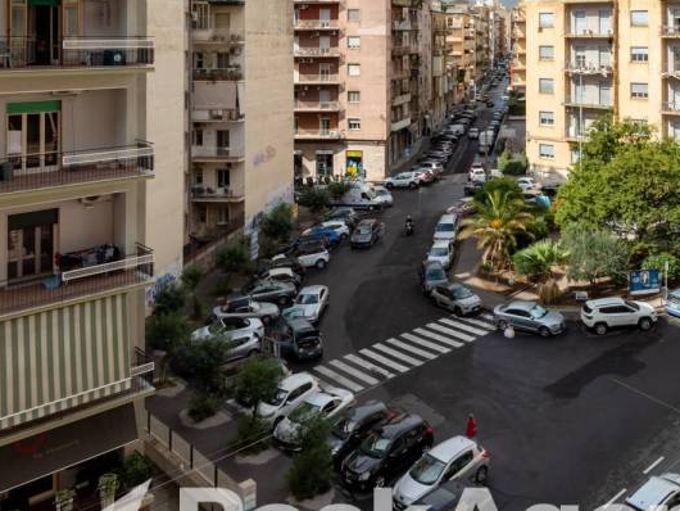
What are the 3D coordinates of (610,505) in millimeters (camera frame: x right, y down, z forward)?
(6905, 6344, 19803)

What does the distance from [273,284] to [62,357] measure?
22.4 meters

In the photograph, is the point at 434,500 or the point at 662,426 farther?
the point at 662,426

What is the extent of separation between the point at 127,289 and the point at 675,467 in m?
15.7

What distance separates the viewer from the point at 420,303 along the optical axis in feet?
127

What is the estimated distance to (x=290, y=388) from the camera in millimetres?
27760

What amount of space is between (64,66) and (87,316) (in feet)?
18.9

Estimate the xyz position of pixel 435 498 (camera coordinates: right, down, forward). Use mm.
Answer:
(2462, 6109, 20086)

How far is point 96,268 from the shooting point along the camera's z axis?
18.6 m

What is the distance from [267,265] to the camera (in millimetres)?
45503

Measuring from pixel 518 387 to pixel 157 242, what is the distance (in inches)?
740

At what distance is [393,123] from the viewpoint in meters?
73.3

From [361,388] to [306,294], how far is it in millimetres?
9610

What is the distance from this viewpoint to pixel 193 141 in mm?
47004

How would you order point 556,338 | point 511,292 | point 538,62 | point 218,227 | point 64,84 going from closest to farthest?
point 64,84
point 556,338
point 511,292
point 218,227
point 538,62

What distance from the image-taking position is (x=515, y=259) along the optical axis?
3840 cm

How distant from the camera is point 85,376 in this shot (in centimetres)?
1810

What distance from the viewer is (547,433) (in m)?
24.7

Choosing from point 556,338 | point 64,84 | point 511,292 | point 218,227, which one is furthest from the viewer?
point 218,227

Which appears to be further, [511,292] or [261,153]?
[261,153]

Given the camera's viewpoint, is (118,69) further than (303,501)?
No

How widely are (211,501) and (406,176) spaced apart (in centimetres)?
5043

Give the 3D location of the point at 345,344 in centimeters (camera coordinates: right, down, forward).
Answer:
(32, 381, 3427)
